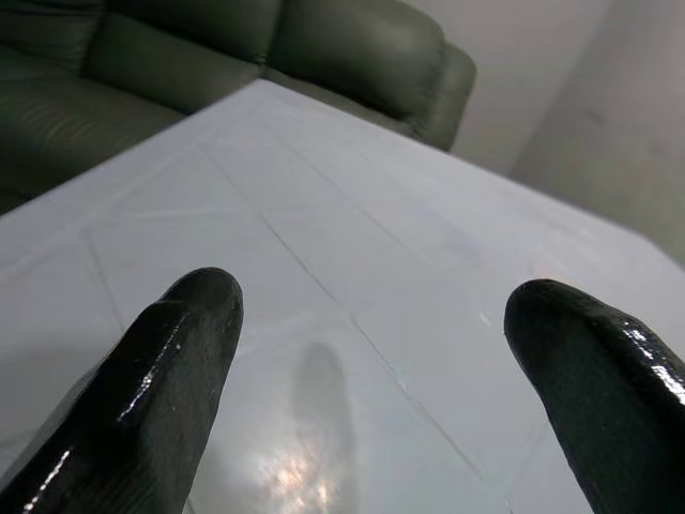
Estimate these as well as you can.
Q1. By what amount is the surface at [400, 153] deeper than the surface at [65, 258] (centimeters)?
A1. 45.2 centimetres.

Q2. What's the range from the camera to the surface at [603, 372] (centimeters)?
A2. 7.0 centimetres.

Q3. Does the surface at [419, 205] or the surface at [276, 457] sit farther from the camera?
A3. The surface at [419, 205].

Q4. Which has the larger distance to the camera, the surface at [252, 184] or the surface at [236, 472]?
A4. The surface at [252, 184].

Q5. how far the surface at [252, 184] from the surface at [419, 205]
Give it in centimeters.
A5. 19.1 centimetres.

